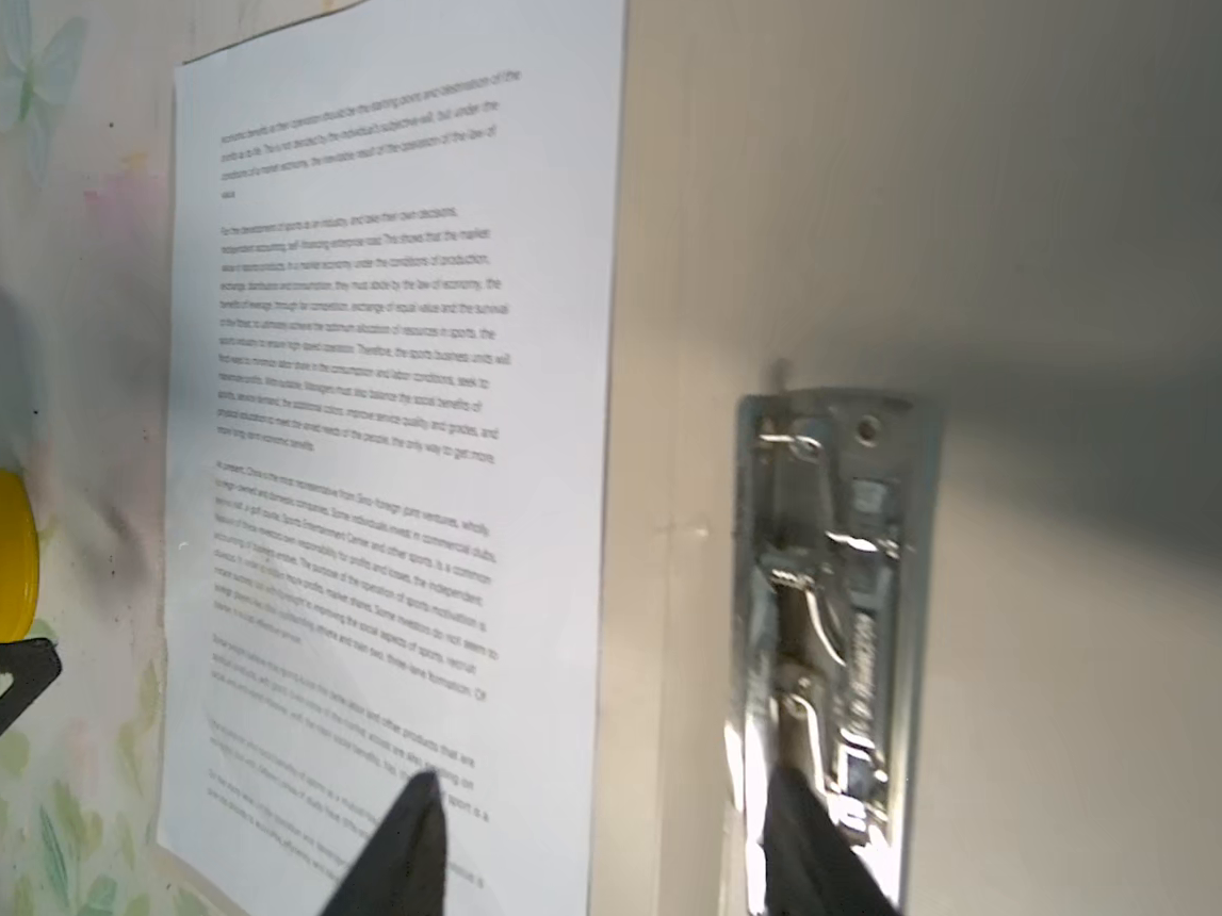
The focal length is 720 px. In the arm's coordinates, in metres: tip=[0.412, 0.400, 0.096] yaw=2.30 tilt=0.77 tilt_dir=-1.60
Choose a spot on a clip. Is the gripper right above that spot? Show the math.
Clip: at (838, 612)
Spot straight below the gripper: (782, 652)
Gap right in the image ≈ 0.012 m
Gap up in the image ≈ 0.009 m
Image right, in the arm's axes = (cos(yaw), sin(yaw)) = (cos(2.30), sin(2.30)) = (-0.666, 0.746)
Image up, in the arm's axes = (-sin(yaw), cos(yaw)) = (-0.746, -0.666)
Move = gap right × image right + gap up × image up = 0.012 × (-0.666, 0.746) + 0.009 × (-0.746, -0.666) = (-0.015, 0.003) m
New position = tip + move = (0.412, 0.400) + (-0.015, 0.003) = (0.397, 0.403) m
Length of the move = √((-0.015)² + 0.003²) = 0.015 m
Lined up (within 0.02 m)? 0.015 < 0.02, so yes
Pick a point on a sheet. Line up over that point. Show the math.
Sheet: at (396, 391)
Spot straight below the gripper: (782, 652)
Gap right in the image ≈ -0.121 m
Gap up in the image ≈ 0.056 m
Image right, in the arm's axes = (cos(yaw), sin(yaw)) = (cos(2.30), sin(2.30)) = (-0.666, 0.746)
Image up, in the arm's axes = (-sin(yaw), cos(yaw)) = (-0.746, -0.666)
Move = gap right × image right + gap up × image up = -0.121 × (-0.666, 0.746) + 0.056 × (-0.746, -0.666) = (0.039, -0.128) m
New position = tip + move = (0.412, 0.400) + (0.039, -0.128) = (0.451, 0.272) m
Length of the move = √(0.039² + (-0.128)²) = 0.134 m
Lined up before moving (within 0.02 m)? 0.134 ≥ 0.02, so no
